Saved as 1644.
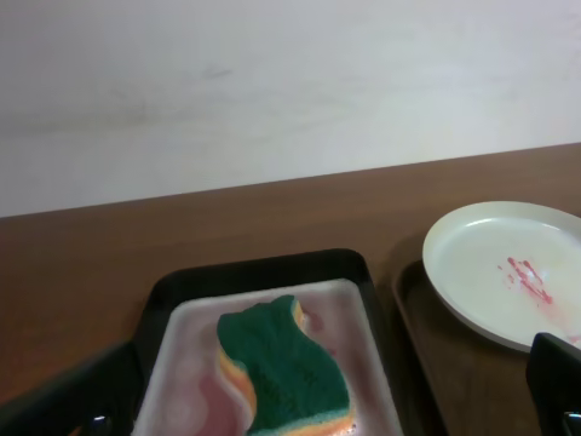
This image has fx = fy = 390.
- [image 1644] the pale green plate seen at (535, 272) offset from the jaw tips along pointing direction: 9.2in
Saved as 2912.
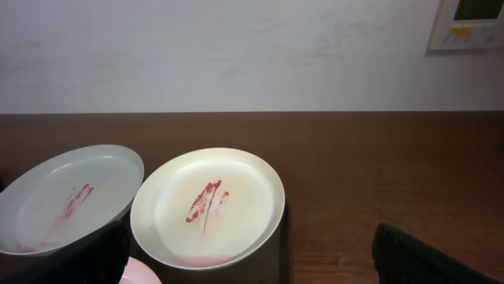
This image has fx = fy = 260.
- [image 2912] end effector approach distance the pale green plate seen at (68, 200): 8.3in
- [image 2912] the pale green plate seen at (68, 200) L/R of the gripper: left
